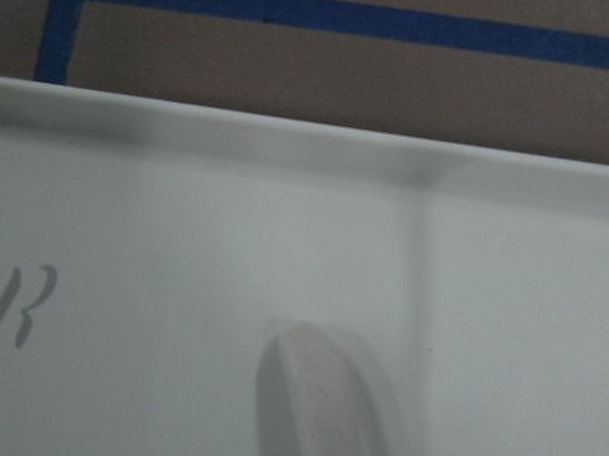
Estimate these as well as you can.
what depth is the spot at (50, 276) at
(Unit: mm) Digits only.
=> 165
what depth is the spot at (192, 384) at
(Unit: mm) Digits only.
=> 161
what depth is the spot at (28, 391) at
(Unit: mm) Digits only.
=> 161
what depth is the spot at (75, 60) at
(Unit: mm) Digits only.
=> 176
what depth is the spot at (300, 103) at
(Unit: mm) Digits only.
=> 174
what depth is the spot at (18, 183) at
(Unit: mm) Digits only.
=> 169
